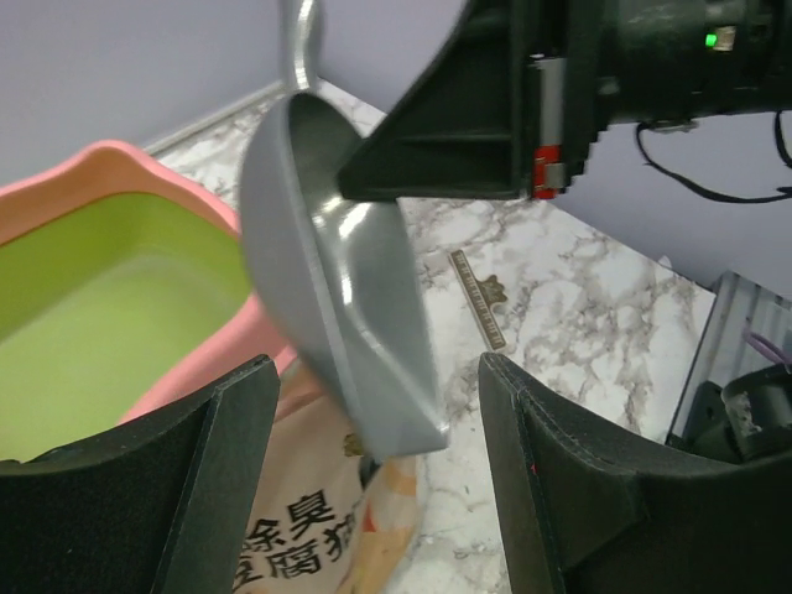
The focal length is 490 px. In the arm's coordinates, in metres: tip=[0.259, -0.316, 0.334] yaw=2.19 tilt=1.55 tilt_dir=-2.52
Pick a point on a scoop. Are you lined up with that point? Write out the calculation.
Scoop: pixel (331, 259)
Going straight down, the gripper lands at: (351, 488)
Offset right in the picture ≈ -0.018 m
Offset up in the picture ≈ 0.067 m
Picture right, in the arm's axes = (cos(yaw), sin(yaw)) = (cos(2.19), sin(2.19)) = (-0.580, 0.814)
Picture up, in the arm's axes = (-sin(yaw), cos(yaw)) = (-0.814, -0.580)
Move = offset right * picture right + offset up * picture up = -0.018 * (-0.580, 0.814) + 0.067 * (-0.814, -0.580) = (-0.044, -0.054) m
New position = tip + move = (0.259, -0.316) + (-0.044, -0.054) = (0.215, -0.370) m
Length of the move = sqrt((-0.044)^2 + (-0.054)^2) = 0.070 m
Lined up (within 0.02 m)? 0.070 >= 0.02, so no
